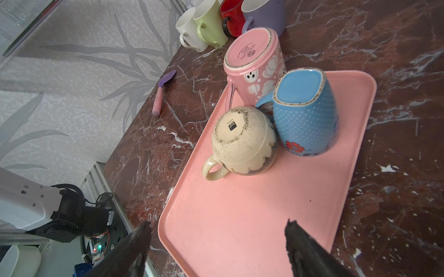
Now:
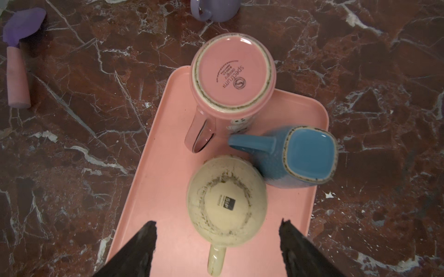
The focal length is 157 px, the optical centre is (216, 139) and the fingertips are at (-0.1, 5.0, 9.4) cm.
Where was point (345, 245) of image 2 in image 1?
[422, 238]
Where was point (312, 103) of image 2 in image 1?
[355, 75]
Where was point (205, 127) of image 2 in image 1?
[234, 93]
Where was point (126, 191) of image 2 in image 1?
[189, 156]
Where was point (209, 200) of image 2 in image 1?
[220, 126]
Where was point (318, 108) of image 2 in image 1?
[363, 78]
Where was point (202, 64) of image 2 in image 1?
[230, 51]
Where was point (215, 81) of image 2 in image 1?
[237, 57]
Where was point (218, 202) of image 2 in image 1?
[227, 127]
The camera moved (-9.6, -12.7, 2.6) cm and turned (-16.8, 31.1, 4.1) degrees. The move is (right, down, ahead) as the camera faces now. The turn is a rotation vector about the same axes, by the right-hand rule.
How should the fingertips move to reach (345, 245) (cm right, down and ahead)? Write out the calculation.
Match in image 1: (422, 238)
Lens distortion: small
With the camera's turn undone = (422, 238) rotated by (16.8, -31.1, -4.1) degrees = (273, 154)
Shift in y = 154 - 245 = -91 px
Pixels from centre = 154 - 139 = 15 px
Depth = (focal length · move down - pixels from centre · move ahead) / shift = (157 · (-12.7) - 15 · 2.6) / (-91) = (-1993.9 - 39) / (-91) = -2032.9 / (-91) = 22.3 cm
Right of the camera ≈ 18.5 cm
Down from the camera ≈ 14.2 cm
From the fingertips = (right, down, depth) - fingertips = (18.5, 14.2, 22.3) - (-0.1, 5.0, 9.4) = (18.6, 9.2, 12.9) cm
Between the fingers? no
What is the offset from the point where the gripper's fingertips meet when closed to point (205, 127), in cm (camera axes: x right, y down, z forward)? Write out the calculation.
Match in image 1: (234, 93)
Lens distortion: small
With the camera's turn undone = (234, 93) rotated by (16.8, -31.1, -4.1) degrees = (133, 29)
Shift in y = 29 - 127 = -98 px
Pixels from centre = 29 - 139 = -110 px
Depth = (focal length · move down - pixels from centre · move ahead) / shift = (157 · (-12.7) - (-110) · 2.6) / (-98) = (-1993.9 - (-286)) / (-98) = -1707.9 / (-98) = 17.4 cm
Right of the camera = (x - centre x) · depth / focal length = (205 - 216) · 17.4 / 157 = -1.2 cm
Down from the camera = (y - centre y) · depth / focal length = (127 - 139) · 17.4 / 157 = -1.3 cm
From the fingertips = (right, down, depth) - fingertips = (-1.2, -1.3, 17.4) - (-0.1, 5.0, 9.4) = (-1.1, -6.3, 8.0) cm
Between the fingers? no
